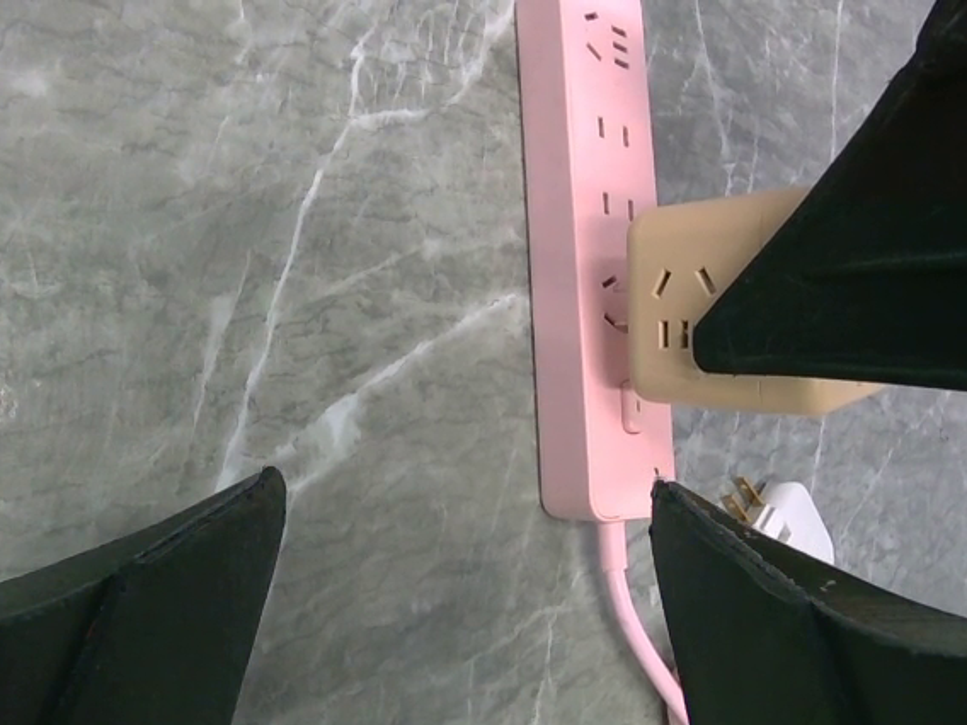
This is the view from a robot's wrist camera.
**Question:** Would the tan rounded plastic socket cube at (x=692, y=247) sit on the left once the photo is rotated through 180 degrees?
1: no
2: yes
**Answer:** 2

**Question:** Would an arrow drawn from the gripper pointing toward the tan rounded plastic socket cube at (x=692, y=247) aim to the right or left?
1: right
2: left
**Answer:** 1

